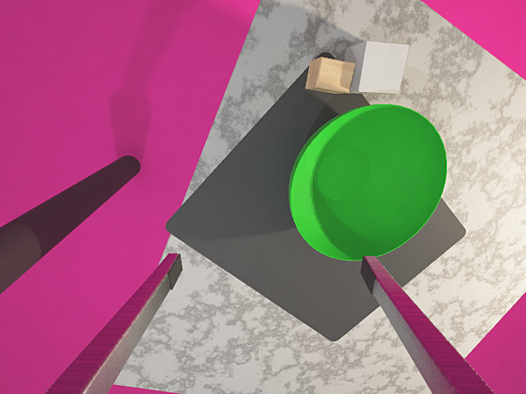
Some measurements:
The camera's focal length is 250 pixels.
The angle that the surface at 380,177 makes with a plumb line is 59 deg.
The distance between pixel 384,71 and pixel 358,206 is 21 cm.
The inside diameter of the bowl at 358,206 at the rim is 23 cm.
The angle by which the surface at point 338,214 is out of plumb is 56 deg.
